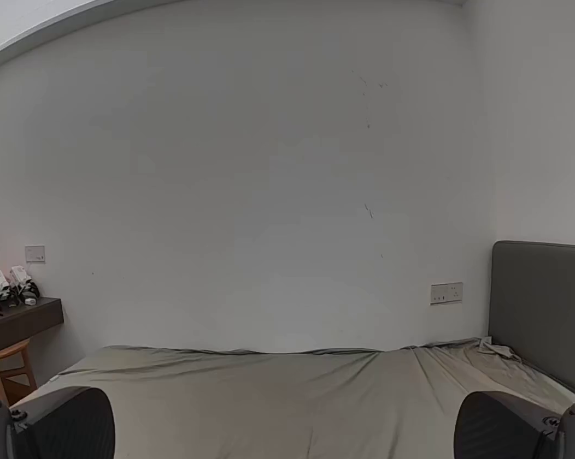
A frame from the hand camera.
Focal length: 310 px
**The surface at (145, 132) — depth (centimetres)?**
Along the camera's viewing axis, the surface at (145, 132) is 136.3 cm out.

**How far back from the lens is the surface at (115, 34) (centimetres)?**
The range from the camera to the surface at (115, 34) is 135.9 cm.

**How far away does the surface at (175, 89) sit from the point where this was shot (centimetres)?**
The z-distance from the camera to the surface at (175, 89) is 135.9 cm.

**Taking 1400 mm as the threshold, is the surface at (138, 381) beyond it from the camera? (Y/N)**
N

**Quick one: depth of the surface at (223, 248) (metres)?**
The surface at (223, 248) has a depth from the camera of 1.364 m.

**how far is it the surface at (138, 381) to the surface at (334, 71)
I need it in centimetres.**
Taking depth into account, the surface at (138, 381) and the surface at (334, 71) are 159.5 cm apart.

